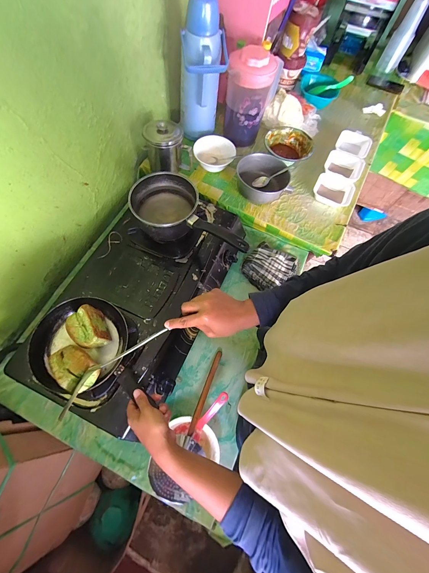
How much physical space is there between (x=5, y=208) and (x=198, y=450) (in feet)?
2.351

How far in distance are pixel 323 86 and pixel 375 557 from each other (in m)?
1.502

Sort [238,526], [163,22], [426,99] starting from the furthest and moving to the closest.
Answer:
[426,99]
[163,22]
[238,526]

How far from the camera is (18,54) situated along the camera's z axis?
45.5cm

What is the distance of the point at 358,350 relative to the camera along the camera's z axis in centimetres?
21.1

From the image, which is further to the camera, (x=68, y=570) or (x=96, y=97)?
(x=68, y=570)

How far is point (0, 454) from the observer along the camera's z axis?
1.703 ft

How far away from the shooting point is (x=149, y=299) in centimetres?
66.5

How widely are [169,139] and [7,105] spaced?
448mm

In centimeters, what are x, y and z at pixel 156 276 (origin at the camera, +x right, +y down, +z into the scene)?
(-16.9, -2.8, 69.5)

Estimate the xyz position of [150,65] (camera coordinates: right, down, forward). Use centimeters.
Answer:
(-21.4, -73.1, 80.3)

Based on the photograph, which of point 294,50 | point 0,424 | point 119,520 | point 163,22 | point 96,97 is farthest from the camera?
point 294,50

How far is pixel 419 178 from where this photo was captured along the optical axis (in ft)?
4.611

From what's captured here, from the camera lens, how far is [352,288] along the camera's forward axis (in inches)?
10.21

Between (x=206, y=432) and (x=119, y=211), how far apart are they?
81.7 centimetres

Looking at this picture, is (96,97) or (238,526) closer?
(238,526)

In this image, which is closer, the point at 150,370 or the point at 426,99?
the point at 150,370

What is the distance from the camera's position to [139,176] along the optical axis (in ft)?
3.106

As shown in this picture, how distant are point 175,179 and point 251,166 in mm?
335

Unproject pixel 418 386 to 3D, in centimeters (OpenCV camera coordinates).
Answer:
(12.5, 6.2, 15.6)

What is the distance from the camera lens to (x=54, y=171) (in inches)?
24.57

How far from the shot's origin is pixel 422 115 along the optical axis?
1244 mm

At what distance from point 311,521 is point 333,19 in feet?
6.136
